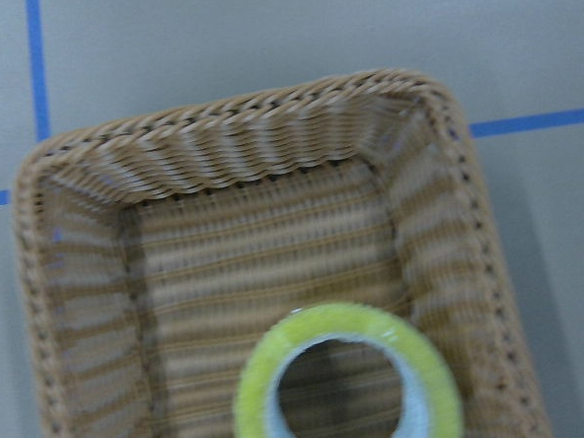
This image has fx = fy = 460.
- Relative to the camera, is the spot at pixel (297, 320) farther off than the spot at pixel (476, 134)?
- No
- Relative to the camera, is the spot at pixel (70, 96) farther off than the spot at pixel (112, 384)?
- Yes
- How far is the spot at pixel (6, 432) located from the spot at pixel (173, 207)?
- It's about 18.1 centimeters.
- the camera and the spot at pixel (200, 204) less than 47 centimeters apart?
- Yes
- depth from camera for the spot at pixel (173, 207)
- 29.5 centimeters or so.
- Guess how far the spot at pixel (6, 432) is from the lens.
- That's 29.4 centimeters.
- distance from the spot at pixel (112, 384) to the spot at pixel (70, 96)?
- Straight line: 19.6 centimeters.
